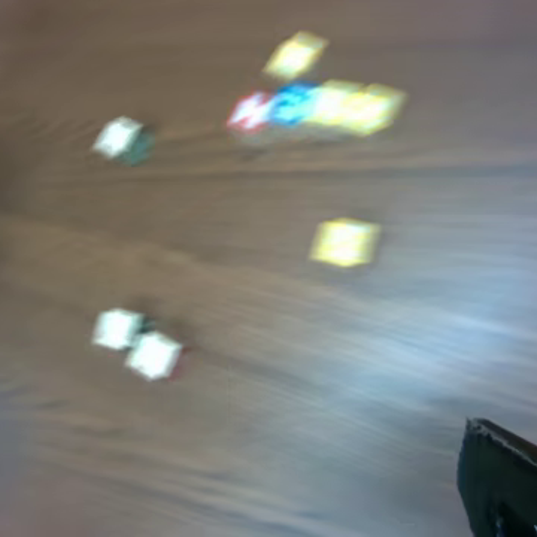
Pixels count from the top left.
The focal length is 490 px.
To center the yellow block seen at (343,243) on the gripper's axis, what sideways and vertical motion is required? 0.085 meters to the right and 0.059 meters down
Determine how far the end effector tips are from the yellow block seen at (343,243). approximately 0.273 meters
